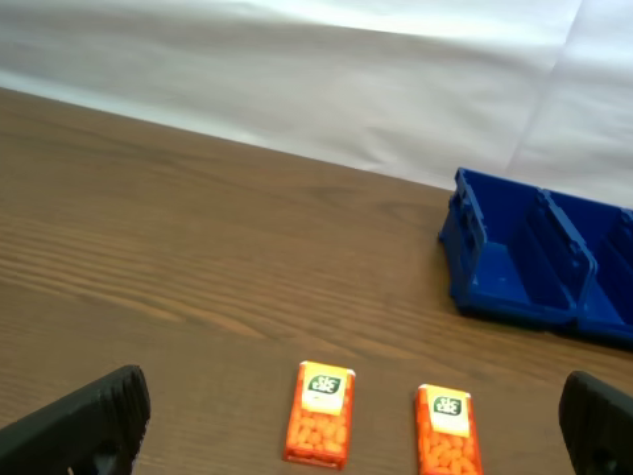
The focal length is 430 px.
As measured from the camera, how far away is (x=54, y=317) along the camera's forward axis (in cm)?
30.4

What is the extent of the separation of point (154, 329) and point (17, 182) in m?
0.243

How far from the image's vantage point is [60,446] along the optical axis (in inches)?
3.06

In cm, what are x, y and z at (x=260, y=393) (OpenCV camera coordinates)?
(-3.6, 10.2, 28.0)

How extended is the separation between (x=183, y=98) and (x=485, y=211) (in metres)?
0.406

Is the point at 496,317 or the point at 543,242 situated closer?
the point at 496,317

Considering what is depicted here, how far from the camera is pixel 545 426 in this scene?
0.961 ft

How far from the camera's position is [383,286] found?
1.295ft

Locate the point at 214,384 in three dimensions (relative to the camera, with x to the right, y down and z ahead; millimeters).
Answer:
(-65, 95, 281)

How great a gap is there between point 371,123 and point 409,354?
1.063ft

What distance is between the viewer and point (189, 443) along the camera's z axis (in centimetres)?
24.6

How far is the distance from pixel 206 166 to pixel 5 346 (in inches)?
11.84

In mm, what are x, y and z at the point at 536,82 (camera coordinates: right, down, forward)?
(264, -186, 494)

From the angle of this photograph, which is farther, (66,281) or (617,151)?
(617,151)

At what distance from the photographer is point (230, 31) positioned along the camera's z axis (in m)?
0.514

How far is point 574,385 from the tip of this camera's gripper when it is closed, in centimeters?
4.8

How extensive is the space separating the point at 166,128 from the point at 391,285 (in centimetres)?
39.2

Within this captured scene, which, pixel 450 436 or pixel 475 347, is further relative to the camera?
pixel 475 347

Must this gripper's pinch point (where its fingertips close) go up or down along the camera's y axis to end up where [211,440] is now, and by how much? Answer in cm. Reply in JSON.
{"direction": "down", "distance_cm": 8.1}

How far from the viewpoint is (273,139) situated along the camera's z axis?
1.910 ft

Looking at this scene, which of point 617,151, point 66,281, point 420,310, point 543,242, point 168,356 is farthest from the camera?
point 617,151

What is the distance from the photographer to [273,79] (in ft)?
1.765

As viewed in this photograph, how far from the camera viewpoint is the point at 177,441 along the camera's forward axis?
246 mm

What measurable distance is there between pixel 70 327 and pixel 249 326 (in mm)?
120

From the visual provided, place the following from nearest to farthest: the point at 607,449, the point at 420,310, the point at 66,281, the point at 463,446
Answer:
the point at 607,449 < the point at 463,446 < the point at 66,281 < the point at 420,310

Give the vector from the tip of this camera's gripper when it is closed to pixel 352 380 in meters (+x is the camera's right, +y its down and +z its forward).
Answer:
(0.018, 0.061, 0.192)

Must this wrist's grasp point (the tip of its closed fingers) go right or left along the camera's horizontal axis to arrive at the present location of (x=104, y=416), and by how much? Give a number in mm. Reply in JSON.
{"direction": "left", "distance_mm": 50}
